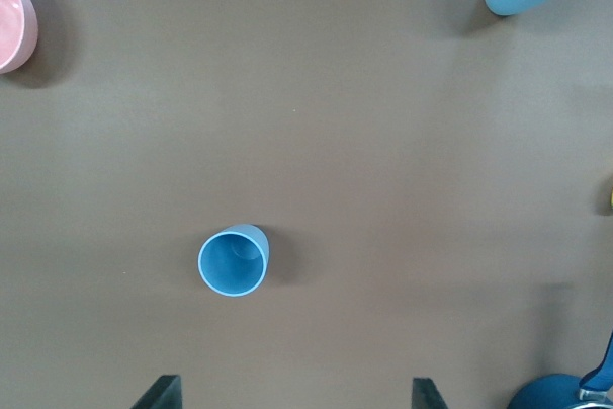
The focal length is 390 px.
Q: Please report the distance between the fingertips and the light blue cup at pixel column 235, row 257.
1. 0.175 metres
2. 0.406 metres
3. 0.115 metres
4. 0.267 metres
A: 2. 0.406 metres
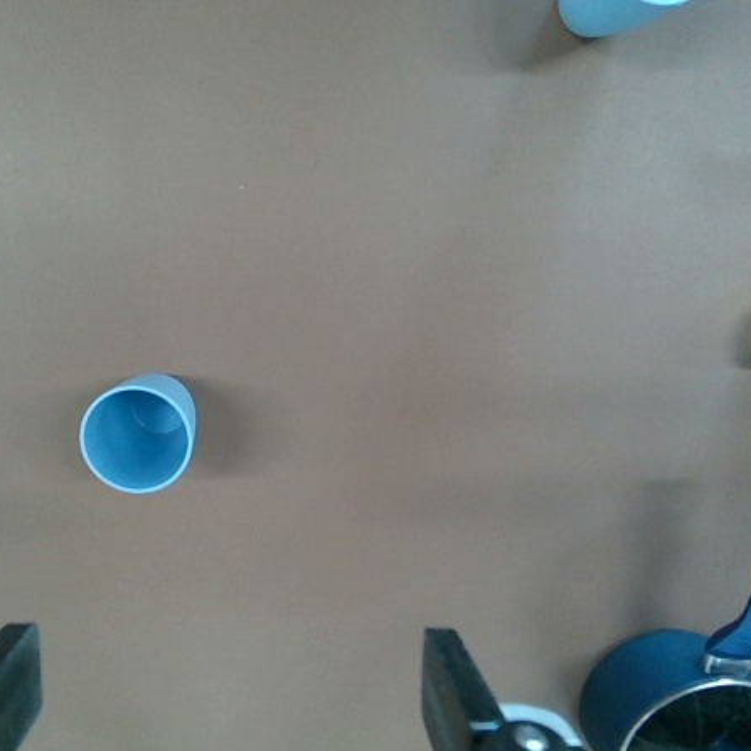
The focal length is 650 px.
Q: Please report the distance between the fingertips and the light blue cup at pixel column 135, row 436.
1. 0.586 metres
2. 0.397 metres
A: 2. 0.397 metres
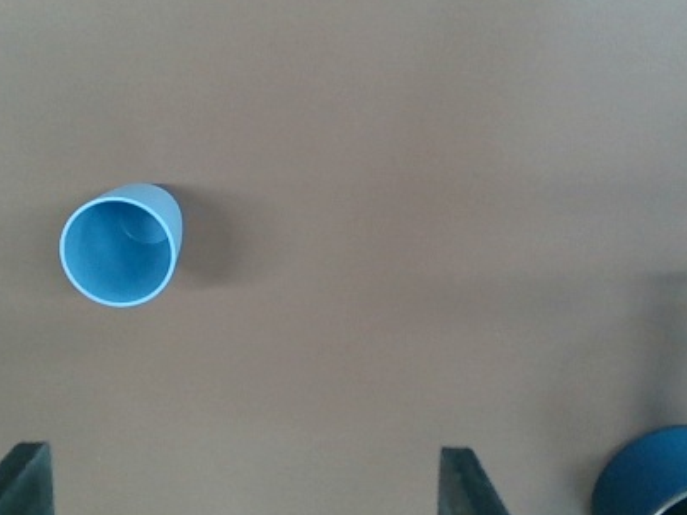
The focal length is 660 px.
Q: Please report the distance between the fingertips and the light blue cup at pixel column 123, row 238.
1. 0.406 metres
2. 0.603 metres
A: 1. 0.406 metres
